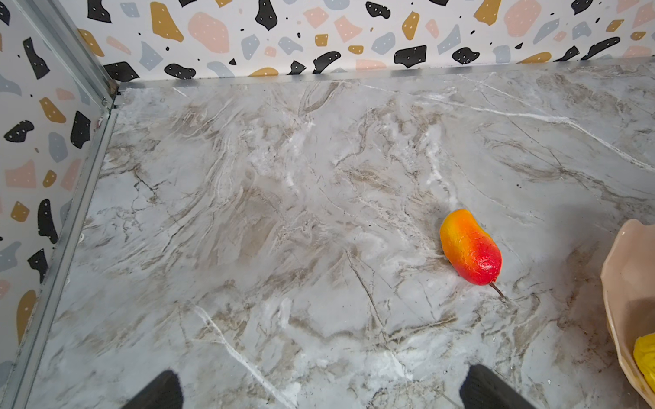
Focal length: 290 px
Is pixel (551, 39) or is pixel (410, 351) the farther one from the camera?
Pixel (551, 39).
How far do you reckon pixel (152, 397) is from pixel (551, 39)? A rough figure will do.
0.71 meters.
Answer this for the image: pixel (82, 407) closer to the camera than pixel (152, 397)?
No.
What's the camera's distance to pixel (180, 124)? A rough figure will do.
0.44 meters.
